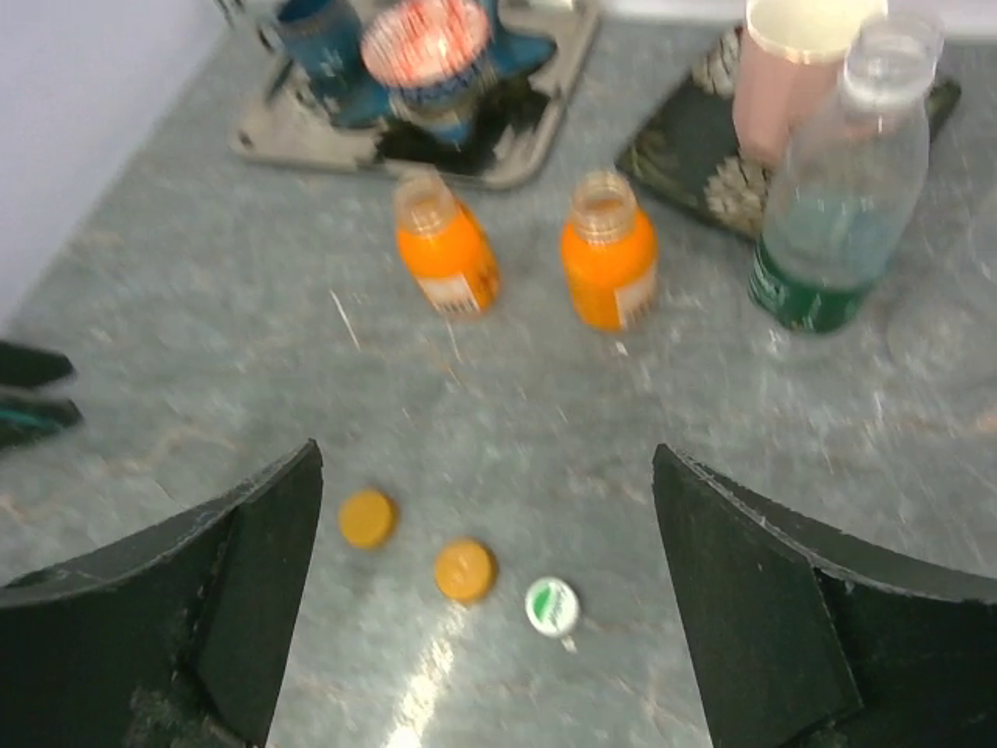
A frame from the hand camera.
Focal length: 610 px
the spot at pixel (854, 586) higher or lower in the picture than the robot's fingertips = lower
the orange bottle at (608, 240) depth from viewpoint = 37.5 centimetres
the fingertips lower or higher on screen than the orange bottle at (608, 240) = lower
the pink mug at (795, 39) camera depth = 40.9 centimetres
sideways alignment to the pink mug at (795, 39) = right 20.8 centimetres
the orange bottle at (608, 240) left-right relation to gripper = right
